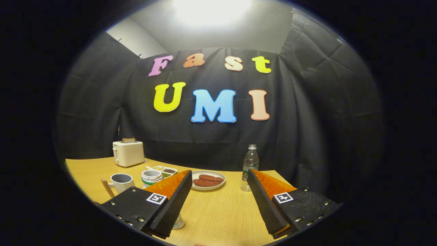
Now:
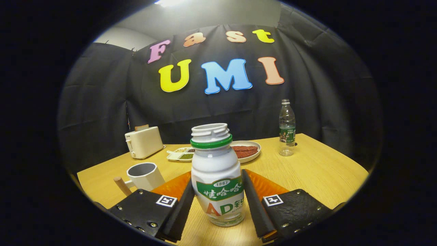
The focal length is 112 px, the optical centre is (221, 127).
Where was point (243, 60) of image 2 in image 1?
[234, 92]
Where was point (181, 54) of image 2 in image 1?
[179, 74]
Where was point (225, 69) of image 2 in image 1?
[214, 100]
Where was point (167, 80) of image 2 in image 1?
[160, 100]
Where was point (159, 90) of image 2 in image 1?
[151, 106]
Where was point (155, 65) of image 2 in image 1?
[154, 80]
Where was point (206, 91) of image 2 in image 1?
[192, 119]
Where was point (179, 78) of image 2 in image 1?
[171, 99]
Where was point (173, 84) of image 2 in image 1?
[165, 104]
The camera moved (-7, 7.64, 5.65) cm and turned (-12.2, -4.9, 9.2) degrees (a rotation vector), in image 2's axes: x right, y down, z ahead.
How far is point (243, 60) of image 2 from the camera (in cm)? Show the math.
Same point in image 1: (234, 92)
Lens distortion: too large to triangulate
Depth by eye ≈ 72.4 cm
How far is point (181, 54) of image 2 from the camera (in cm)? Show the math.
Same point in image 1: (179, 74)
Lens distortion: too large to triangulate
Depth by eye ≈ 80.9 cm
